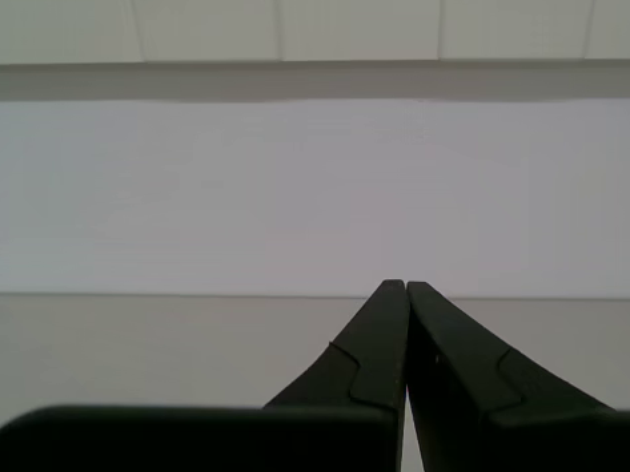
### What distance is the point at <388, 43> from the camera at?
roughly 467 mm

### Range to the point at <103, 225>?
roughly 665 mm

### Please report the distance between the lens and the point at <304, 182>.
roughly 607 mm

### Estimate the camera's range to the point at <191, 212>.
roughly 643 mm

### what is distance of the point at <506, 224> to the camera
roughly 599 mm

